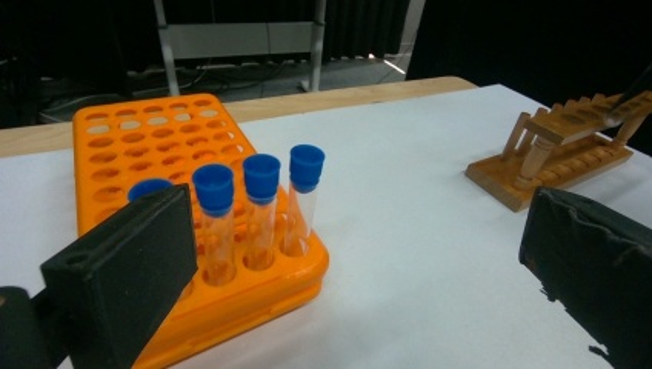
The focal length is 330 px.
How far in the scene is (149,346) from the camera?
0.155 metres

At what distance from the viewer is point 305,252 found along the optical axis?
19.5 cm

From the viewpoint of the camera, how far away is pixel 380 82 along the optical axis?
2.225 metres

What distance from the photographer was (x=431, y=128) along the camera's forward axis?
44.1 centimetres

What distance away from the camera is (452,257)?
0.270 metres

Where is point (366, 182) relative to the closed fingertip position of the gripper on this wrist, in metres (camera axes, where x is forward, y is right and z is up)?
(0.222, 0.031, 0.011)

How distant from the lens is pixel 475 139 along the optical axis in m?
0.432

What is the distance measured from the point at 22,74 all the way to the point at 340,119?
1.691 meters

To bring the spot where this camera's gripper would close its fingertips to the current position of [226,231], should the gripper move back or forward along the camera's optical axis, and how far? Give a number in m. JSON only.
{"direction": "forward", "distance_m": 0.040}

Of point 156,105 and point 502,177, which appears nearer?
point 156,105

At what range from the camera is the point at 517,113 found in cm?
51.5

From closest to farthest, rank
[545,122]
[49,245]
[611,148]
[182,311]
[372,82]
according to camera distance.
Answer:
[182,311]
[49,245]
[545,122]
[611,148]
[372,82]

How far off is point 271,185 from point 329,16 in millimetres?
2298

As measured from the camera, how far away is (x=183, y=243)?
0.080 metres

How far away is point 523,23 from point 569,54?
198mm

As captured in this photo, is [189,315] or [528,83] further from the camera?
[528,83]

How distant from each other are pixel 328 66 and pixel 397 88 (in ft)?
6.145

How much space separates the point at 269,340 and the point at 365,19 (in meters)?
2.457

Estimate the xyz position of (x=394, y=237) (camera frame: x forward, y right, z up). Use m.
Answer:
(0.280, 0.057, -0.044)

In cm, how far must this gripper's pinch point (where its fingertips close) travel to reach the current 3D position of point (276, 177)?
4.6

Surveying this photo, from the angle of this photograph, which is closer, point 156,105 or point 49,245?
point 49,245

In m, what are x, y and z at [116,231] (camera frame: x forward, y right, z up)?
(0.063, -0.040, -0.009)

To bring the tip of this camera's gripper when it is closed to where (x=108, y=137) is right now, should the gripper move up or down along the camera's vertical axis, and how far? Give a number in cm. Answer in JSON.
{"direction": "up", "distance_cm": 4.6}

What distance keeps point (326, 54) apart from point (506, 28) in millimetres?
1388

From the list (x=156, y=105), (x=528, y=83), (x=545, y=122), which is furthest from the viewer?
(x=528, y=83)

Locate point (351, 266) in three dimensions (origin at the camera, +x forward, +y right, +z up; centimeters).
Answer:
(25.2, 1.9, -6.1)

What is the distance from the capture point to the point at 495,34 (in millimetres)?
1199
